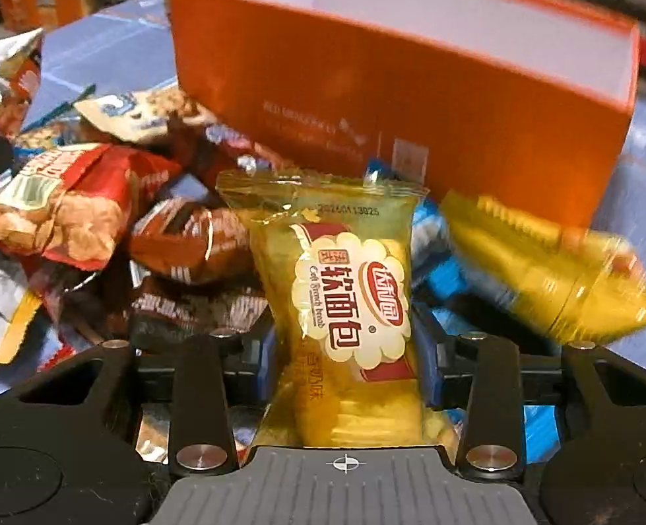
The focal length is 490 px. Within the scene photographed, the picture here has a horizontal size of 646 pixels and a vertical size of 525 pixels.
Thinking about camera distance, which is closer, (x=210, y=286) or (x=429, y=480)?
(x=429, y=480)

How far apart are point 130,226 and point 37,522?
17.8 centimetres

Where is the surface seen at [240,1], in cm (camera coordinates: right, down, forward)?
(-4.9, -14.7, 25.0)

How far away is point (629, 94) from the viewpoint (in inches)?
7.37

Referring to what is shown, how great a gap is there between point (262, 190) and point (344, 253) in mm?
31

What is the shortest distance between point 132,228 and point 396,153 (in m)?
0.139

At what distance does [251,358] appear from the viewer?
0.098 meters

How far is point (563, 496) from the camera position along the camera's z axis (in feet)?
0.162

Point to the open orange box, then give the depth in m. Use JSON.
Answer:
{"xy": [406, 102], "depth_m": 0.231}

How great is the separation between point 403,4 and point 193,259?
0.982 ft

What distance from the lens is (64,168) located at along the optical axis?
209mm

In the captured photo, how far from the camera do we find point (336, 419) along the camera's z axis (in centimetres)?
11.5

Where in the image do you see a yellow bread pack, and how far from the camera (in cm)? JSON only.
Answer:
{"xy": [343, 305], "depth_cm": 12.1}

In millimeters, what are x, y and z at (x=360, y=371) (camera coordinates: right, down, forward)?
(9, 26, 116)

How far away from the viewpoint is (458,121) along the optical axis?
0.221 metres

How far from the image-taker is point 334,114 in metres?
0.262

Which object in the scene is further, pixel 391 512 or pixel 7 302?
pixel 7 302

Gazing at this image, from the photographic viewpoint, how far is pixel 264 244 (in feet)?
0.429

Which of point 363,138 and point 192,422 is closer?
point 192,422
